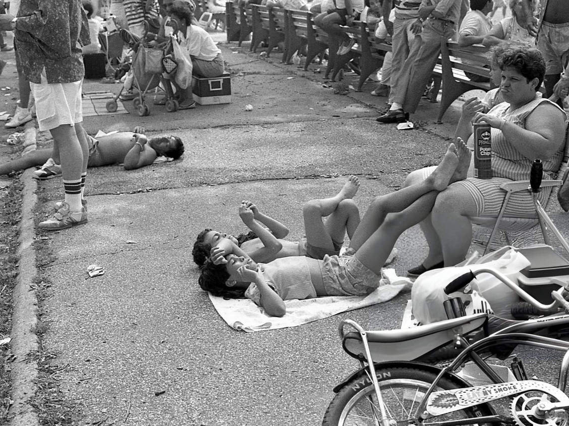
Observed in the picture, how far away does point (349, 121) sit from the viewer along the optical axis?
900cm

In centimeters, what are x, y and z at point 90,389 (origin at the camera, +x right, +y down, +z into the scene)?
(-86, 78, 337)

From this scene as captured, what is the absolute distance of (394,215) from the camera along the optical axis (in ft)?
13.2

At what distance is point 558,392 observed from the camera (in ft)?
7.89

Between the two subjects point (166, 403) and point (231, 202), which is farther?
point (231, 202)

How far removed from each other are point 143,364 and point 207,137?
16.7 ft

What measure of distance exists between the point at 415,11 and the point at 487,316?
6666 mm

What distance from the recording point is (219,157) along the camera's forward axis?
754 centimetres

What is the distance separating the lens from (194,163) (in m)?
7.36

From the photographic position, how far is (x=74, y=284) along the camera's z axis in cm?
455

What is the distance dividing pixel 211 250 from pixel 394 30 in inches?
231

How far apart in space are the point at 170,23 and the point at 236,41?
32.7 ft

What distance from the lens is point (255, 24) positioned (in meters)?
16.6

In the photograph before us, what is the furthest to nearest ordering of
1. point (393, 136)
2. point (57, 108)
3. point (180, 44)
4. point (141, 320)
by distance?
point (180, 44) → point (393, 136) → point (57, 108) → point (141, 320)

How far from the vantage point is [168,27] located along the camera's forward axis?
959 centimetres

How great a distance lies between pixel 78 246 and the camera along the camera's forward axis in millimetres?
5184

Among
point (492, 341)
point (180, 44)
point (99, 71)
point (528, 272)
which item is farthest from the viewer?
point (99, 71)

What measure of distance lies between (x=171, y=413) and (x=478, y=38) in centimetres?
607

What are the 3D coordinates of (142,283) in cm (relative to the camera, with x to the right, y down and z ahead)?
(-85, 42, 453)

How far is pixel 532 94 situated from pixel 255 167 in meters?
3.44

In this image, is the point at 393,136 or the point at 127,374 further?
the point at 393,136

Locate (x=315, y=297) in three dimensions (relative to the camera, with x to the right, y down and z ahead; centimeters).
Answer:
(17, 47, 416)

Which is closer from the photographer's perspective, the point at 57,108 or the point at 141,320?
the point at 141,320
